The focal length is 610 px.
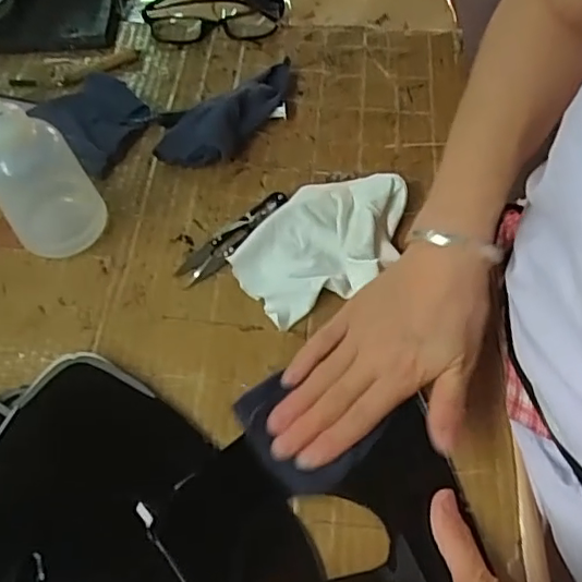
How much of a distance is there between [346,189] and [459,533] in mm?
258

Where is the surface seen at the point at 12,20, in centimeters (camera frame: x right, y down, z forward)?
(-25.2, -24.6, 55.5)

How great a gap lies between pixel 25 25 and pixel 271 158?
272 millimetres

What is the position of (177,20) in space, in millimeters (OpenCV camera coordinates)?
(-111, -264, 588)

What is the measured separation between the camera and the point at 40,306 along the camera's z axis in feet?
1.493

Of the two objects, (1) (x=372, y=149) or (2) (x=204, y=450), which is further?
(1) (x=372, y=149)

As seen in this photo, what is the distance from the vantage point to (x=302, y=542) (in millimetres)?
372

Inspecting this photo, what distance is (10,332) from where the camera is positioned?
44.6 cm

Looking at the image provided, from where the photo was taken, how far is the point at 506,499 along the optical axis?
0.380 m

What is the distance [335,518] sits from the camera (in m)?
0.380

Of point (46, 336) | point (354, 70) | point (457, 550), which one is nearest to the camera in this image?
point (457, 550)

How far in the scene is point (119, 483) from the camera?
0.374 m

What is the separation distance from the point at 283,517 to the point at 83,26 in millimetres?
473

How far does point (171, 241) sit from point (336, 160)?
150mm

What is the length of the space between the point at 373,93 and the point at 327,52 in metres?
0.064

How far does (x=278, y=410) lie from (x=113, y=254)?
17.9 centimetres

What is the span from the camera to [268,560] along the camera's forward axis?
36.6cm

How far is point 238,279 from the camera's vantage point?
1.491 ft

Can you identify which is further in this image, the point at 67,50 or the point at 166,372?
the point at 67,50

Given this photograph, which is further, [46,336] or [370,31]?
[370,31]

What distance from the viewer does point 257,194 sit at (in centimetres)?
49.5

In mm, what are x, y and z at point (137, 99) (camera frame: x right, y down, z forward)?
(-131, -165, 524)

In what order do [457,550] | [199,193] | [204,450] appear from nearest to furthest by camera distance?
[457,550]
[204,450]
[199,193]
